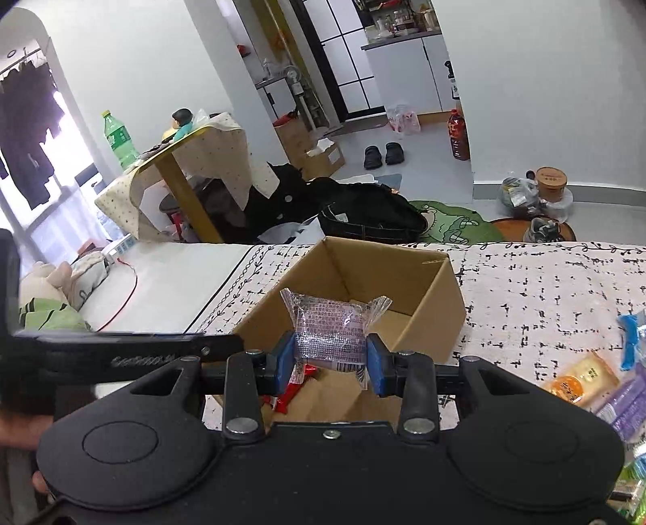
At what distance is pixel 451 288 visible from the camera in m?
0.252

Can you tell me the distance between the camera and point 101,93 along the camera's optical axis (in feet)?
3.995

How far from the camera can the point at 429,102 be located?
2140mm

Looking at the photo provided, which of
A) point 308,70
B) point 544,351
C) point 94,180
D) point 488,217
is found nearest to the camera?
point 544,351

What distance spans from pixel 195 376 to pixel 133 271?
95.4 cm

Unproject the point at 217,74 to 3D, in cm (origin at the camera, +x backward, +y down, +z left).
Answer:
(-135.8, -108.3, 64.3)

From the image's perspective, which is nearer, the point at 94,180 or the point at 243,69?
the point at 243,69

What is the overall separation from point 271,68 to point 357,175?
1.798 metres

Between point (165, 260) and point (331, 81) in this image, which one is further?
point (331, 81)

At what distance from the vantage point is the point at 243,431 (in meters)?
0.054

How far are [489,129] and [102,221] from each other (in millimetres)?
3124

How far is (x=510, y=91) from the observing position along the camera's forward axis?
88.7 cm

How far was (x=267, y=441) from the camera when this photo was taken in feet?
0.173

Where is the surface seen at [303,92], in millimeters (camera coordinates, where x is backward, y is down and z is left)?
(-2792, -1833, 298)

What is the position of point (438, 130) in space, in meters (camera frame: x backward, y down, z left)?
(-2.031, -1.037, -0.806)

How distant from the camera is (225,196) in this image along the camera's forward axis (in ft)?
5.414

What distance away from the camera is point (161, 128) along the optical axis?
5.136 feet

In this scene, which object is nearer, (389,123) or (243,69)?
(243,69)

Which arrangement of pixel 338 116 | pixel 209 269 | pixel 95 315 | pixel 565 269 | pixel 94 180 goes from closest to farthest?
pixel 565 269, pixel 209 269, pixel 95 315, pixel 94 180, pixel 338 116

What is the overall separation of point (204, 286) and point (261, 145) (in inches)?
54.60

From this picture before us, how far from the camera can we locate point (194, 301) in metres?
0.554

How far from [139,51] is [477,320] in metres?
2.143

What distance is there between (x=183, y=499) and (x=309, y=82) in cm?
345.3
